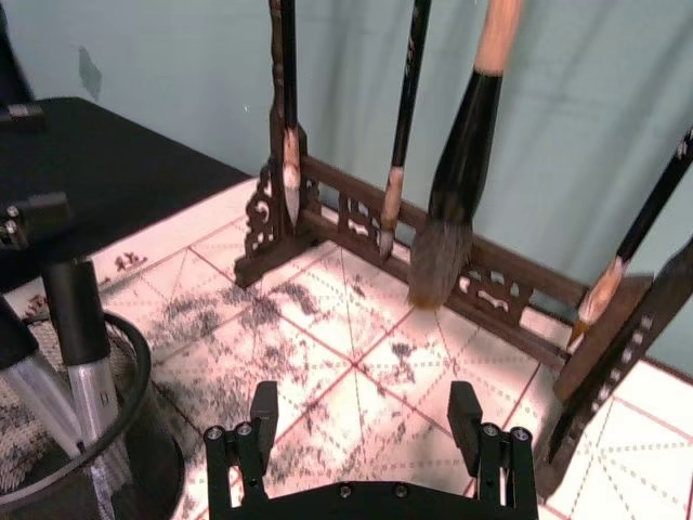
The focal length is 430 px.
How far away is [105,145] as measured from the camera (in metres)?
0.540

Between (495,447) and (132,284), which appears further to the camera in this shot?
(132,284)

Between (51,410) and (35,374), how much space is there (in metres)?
0.017

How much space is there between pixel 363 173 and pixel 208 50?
22.2 cm

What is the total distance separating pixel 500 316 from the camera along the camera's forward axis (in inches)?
9.92

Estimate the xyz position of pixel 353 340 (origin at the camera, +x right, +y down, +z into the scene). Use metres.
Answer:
(0.007, 0.059, 0.311)

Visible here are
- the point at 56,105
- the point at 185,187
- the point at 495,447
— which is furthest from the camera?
the point at 56,105

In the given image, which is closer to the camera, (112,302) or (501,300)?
(501,300)

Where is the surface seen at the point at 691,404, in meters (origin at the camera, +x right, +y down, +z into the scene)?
(0.231, 0.096, 0.281)

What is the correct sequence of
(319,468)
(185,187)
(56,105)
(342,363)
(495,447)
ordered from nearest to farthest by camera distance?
(495,447)
(319,468)
(342,363)
(185,187)
(56,105)

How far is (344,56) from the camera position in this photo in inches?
14.16

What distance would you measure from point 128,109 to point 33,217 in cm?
44.0

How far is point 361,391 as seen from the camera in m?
0.279

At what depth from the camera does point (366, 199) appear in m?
0.279

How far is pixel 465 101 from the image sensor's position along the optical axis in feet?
0.607

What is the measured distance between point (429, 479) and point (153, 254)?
287 mm

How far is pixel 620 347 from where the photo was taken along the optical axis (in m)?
0.198

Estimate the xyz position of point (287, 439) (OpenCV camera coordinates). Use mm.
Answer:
(-33, 106, 252)

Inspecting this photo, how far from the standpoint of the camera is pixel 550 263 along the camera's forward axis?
1.105 feet

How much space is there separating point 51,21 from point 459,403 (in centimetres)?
77.6

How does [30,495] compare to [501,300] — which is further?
[501,300]

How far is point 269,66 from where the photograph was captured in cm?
41.7

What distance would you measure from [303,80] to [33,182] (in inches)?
12.66
